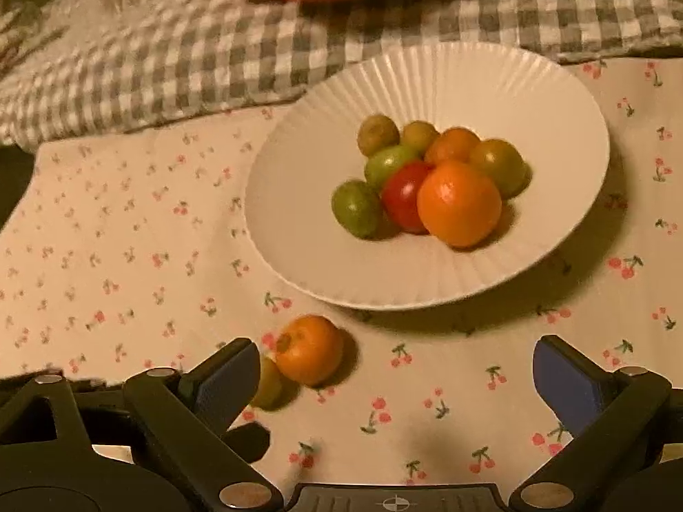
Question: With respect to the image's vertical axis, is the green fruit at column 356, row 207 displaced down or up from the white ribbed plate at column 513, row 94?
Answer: Down

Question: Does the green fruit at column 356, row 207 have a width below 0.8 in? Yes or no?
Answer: No

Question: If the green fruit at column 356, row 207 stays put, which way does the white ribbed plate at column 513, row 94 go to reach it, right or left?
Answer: Left

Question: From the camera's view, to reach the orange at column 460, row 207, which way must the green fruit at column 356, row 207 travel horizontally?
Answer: Right

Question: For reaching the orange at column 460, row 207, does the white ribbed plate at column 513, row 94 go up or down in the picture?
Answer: Down

